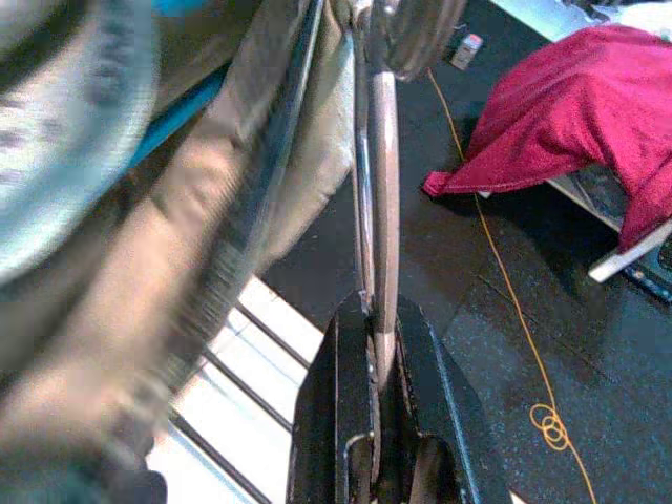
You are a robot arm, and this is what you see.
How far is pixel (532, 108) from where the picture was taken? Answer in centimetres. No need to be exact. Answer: around 112 cm
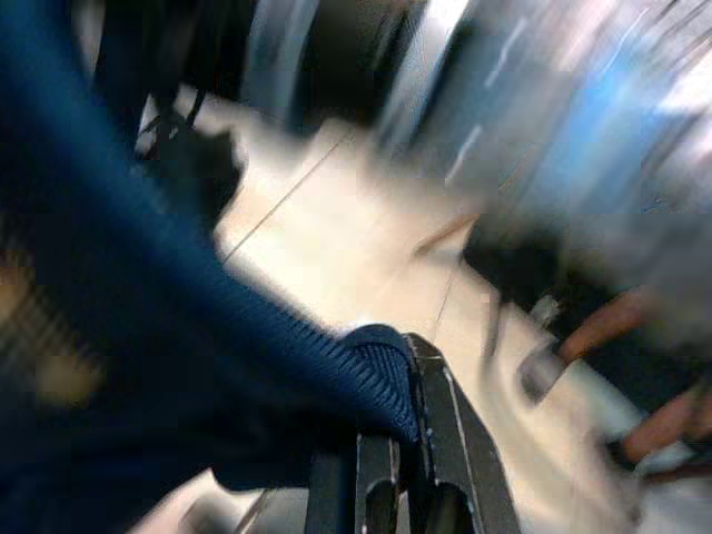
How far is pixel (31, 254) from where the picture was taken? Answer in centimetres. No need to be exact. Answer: around 8 cm
